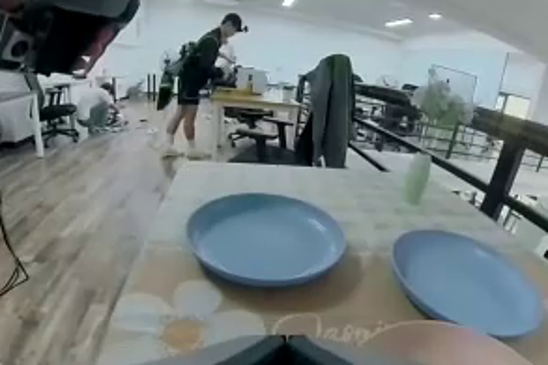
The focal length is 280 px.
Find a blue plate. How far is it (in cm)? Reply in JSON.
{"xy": [249, 238], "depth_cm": 46.3}
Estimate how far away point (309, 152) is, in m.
1.671
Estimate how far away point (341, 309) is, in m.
0.346
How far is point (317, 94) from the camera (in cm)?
149.7
